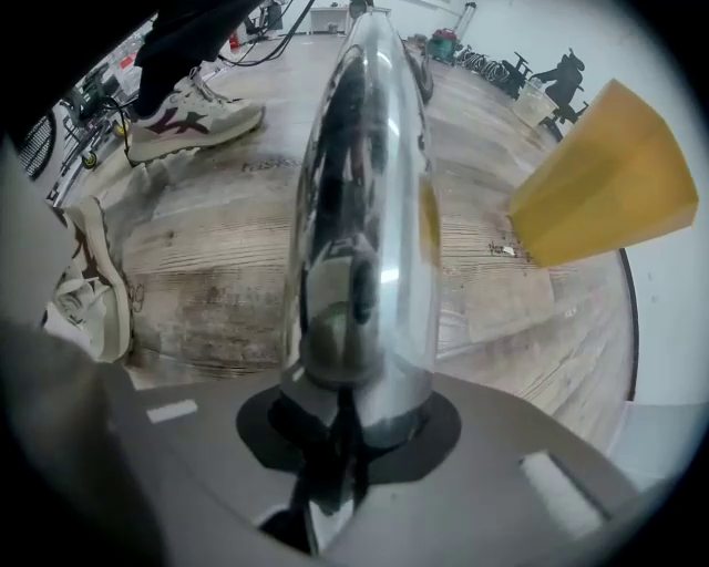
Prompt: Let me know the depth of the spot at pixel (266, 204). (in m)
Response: 0.184 metres

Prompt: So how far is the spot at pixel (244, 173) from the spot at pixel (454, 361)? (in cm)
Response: 36.7 centimetres

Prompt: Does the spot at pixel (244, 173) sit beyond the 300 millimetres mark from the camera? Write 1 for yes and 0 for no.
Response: 0

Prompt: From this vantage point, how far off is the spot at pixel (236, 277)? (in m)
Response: 0.158 metres

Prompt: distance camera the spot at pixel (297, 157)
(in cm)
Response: 21.0 centimetres

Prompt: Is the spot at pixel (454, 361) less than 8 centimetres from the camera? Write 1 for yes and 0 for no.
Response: 0

